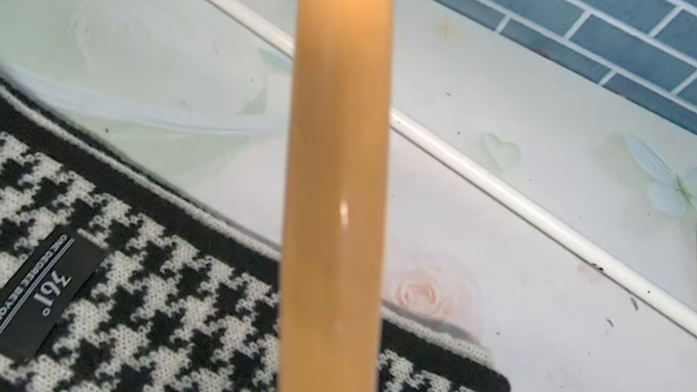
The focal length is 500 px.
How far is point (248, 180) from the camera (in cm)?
32.3
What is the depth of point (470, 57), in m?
0.476
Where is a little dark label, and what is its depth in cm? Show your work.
Location: (19, 320)
Endpoints: (13, 274), (61, 308)
Span in the image = √((61 − 13)² + (308 − 274)²) = 59 px
Physical span ≈ 2.7 cm
Distance = focal length × physical span / span in the image = 500 × 2.7 / 59 = 22.9 cm
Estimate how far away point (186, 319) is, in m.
0.241
